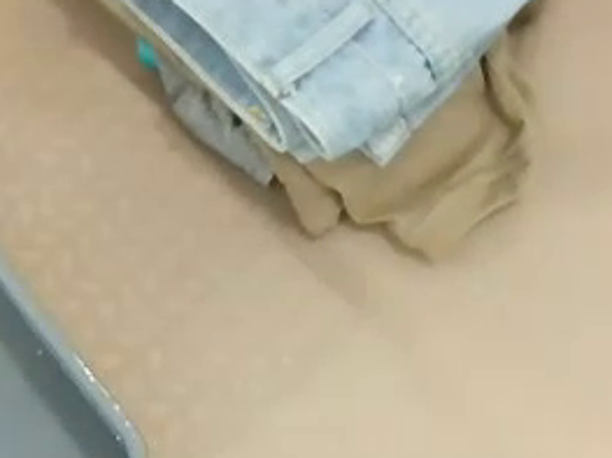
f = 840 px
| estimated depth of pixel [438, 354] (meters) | 0.430 |
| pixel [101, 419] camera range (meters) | 0.398 |
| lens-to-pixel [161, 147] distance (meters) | 0.448 |
